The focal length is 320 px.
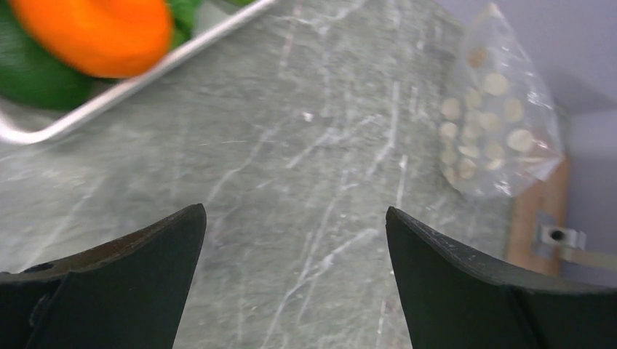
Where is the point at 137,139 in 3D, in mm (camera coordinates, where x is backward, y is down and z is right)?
(-289, -35, -158)

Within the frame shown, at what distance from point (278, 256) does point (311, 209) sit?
68mm

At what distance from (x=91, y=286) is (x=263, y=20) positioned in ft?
1.15

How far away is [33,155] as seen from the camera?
250mm

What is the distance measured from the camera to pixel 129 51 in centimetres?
18.4

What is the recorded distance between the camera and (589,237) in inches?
28.49

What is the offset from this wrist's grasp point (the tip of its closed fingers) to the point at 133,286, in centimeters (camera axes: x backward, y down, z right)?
(6.0, 1.4, -4.4)

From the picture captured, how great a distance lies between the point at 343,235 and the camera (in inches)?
16.29

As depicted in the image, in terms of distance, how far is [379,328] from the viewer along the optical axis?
0.44 meters

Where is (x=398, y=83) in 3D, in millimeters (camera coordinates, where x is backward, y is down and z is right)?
(-473, -141, 137)

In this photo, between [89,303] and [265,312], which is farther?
[265,312]

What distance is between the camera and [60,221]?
0.26m

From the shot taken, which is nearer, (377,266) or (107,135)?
(107,135)

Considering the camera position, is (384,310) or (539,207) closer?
(384,310)

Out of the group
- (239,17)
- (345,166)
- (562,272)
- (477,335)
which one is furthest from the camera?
(562,272)

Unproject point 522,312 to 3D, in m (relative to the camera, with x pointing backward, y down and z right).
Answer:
(-0.055, 0.024, 0.038)

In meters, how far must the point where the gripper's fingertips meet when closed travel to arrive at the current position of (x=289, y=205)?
0.22

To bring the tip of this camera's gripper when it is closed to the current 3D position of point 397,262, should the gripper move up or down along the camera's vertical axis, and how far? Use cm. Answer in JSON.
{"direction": "down", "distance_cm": 1.8}

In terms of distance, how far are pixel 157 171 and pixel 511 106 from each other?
417mm

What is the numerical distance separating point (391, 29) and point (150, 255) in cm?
47.6

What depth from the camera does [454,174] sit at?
482 mm

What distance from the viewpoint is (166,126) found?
0.30 m

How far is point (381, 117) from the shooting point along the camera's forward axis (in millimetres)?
454

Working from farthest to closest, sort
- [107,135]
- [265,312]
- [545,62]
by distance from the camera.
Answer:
[545,62], [265,312], [107,135]

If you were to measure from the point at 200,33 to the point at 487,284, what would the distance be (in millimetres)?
338

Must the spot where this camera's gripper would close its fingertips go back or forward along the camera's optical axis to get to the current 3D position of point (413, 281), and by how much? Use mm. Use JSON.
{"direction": "back", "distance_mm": 39}

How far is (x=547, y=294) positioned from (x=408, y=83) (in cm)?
47.9
